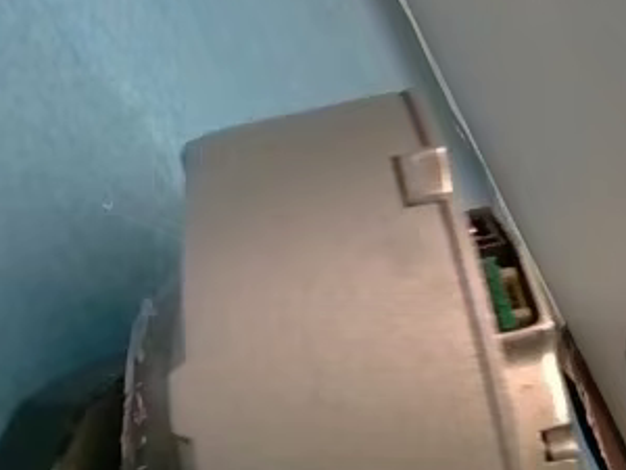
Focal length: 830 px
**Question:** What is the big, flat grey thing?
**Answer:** A box-like casing

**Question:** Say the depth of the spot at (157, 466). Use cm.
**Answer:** 7.8 cm

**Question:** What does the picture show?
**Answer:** A slightly blurry close-up of a grey box-like casing with a small opening on its right side showing a green part, against a blue surface.

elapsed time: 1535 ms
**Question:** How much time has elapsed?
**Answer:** 1535 ms

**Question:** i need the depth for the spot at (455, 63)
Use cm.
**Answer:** 53.9 cm

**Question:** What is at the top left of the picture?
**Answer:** It is a plain blue surface.

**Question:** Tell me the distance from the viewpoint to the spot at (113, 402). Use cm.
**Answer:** 8.4 cm

